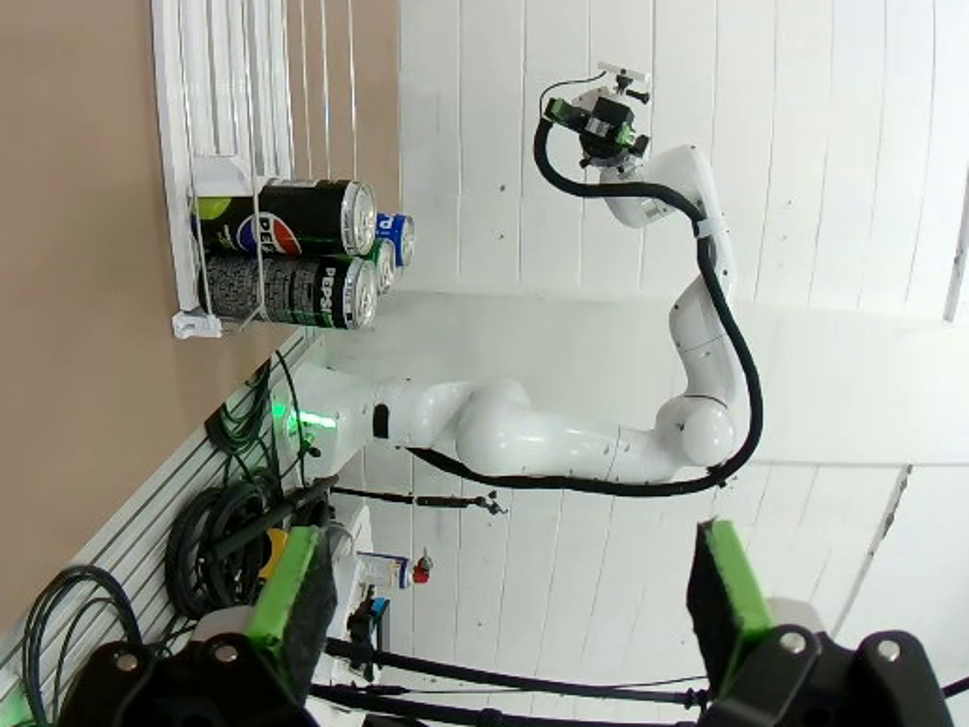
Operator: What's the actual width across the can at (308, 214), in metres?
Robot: Approximately 0.054 m
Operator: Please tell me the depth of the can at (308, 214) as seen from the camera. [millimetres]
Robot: Approximately 474 mm
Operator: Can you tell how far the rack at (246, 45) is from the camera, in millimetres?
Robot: Approximately 562 mm
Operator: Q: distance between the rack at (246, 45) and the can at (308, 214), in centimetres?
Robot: Approximately 20.7 cm
